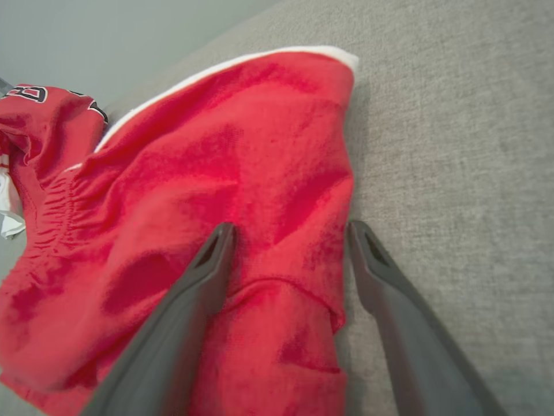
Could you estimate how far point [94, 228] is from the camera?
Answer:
13.4 cm.
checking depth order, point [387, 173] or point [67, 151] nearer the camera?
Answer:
Point [387, 173].
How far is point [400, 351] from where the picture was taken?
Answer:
6.5 cm.
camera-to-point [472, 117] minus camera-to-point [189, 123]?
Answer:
-2.9 cm.
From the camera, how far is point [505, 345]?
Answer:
6.7 cm.
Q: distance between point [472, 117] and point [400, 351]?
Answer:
8.3 cm.
